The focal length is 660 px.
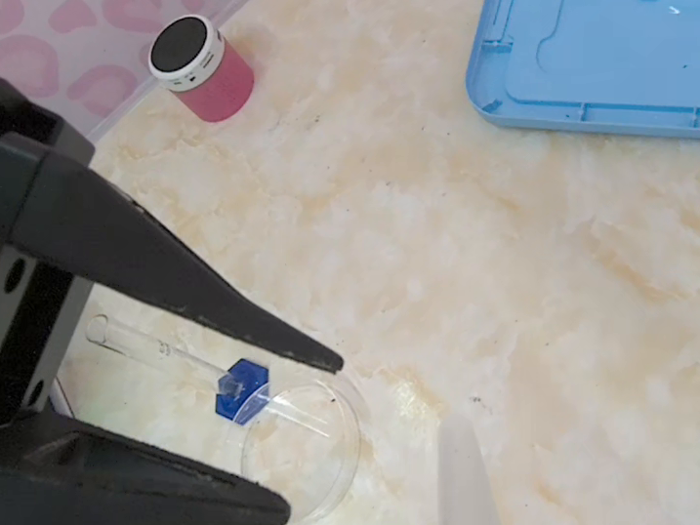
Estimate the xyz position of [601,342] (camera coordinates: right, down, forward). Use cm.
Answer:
(15.4, 4.5, 37.7)

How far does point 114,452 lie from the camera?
7.53 inches

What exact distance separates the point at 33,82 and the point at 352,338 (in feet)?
1.428

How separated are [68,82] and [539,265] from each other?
0.521 metres

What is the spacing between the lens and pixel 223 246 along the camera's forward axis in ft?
1.800

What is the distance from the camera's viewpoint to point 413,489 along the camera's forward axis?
0.398m

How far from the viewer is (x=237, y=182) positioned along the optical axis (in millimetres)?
569

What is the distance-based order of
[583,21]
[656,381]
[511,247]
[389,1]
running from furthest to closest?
[389,1]
[583,21]
[511,247]
[656,381]

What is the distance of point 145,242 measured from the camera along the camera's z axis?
0.159 meters

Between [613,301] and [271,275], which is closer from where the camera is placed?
[613,301]

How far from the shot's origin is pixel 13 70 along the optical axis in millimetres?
690

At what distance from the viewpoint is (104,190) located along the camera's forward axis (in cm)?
15.6

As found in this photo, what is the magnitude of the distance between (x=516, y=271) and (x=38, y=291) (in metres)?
0.295

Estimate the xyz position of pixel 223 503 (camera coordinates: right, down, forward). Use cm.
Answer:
(-3.0, 5.6, 17.2)

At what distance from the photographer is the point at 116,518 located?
0.161 meters

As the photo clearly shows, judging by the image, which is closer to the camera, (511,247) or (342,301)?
(511,247)

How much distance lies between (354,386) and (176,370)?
14.9 centimetres

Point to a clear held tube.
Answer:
(469, 504)
